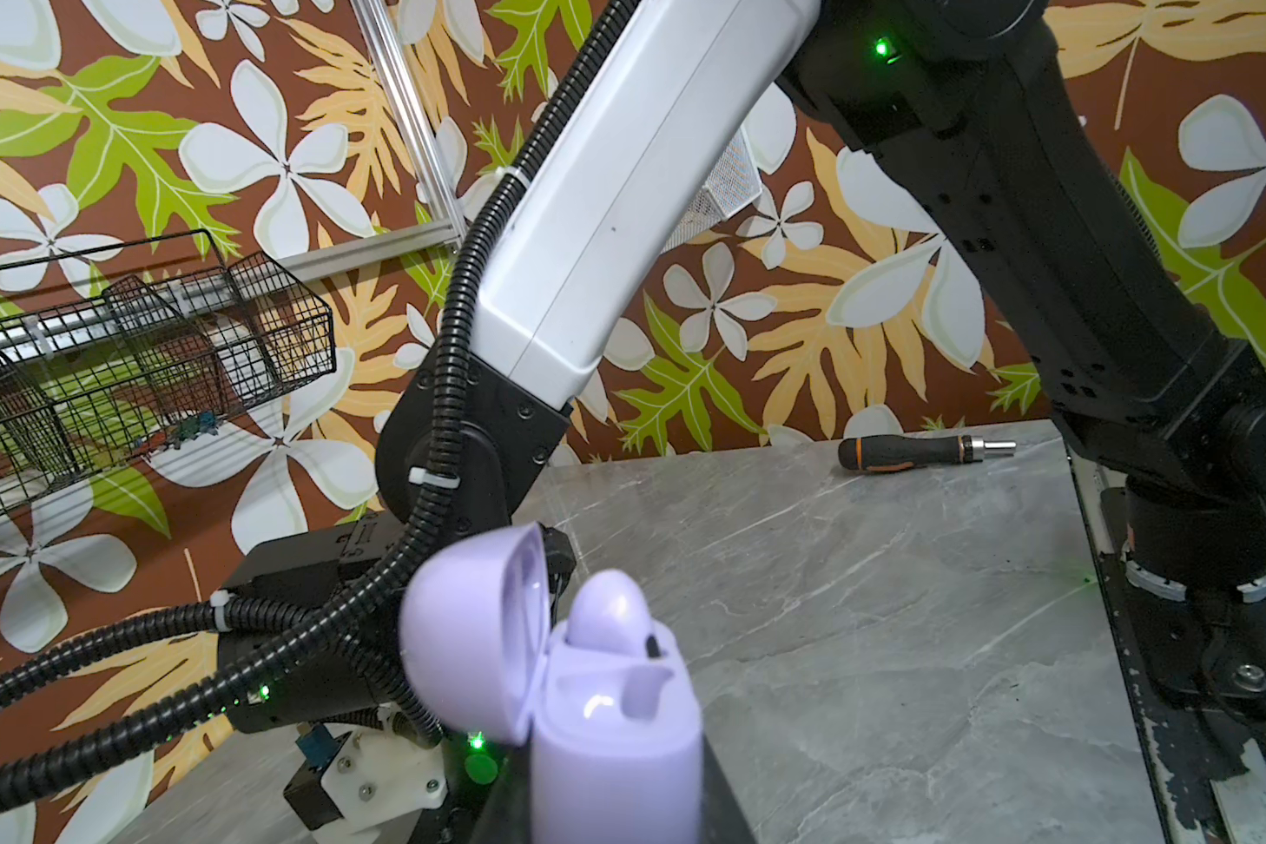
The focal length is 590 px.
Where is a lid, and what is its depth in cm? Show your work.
Pixel: (474, 605)
Endpoints: (399, 634), (547, 634)
Span in pixels = 547 - 399 = 148 px
Physical span ≈ 2.0 cm
Distance = focal length * physical span / span in pixels = 590 * 2.0 / 148 = 8.0 cm
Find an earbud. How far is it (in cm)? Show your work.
Pixel: (602, 598)
Endpoints: (573, 605), (650, 617)
Span in pixels = sqrt((650 - 573)^2 + (617 - 605)^2) = 78 px
Physical span ≈ 1.2 cm
Distance = focal length * physical span / span in pixels = 590 * 1.2 / 78 = 9.1 cm
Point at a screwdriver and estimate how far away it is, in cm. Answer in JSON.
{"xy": [885, 453], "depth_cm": 59.6}
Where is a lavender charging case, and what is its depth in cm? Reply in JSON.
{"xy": [555, 699], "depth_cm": 7.3}
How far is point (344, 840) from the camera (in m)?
0.296
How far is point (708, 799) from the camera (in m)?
0.077
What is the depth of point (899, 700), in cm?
36.7
